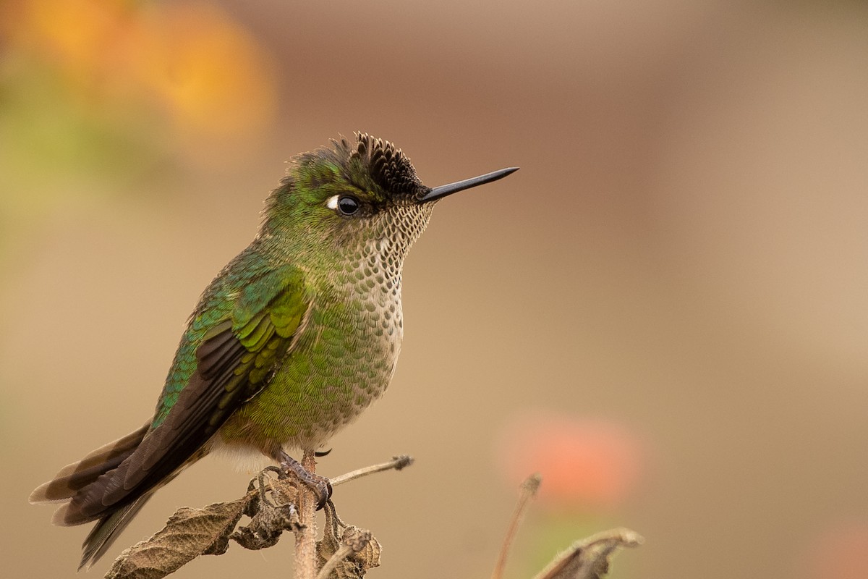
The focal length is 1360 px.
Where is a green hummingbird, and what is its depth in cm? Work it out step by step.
Pixel: (277, 334)
Opposite edges: (79, 567), (509, 168)
Apparent span = √((509 − 79)² + (567 − 168)²) = 587 px
Actual span ≈ 9.6 cm
Distance from the camera = focal length × actual span ÷ apparent span = 1360 × 9.6 ÷ 587 = 22.2 cm
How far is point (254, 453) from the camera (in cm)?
22.6
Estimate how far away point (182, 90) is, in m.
0.313
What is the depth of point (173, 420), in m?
0.202
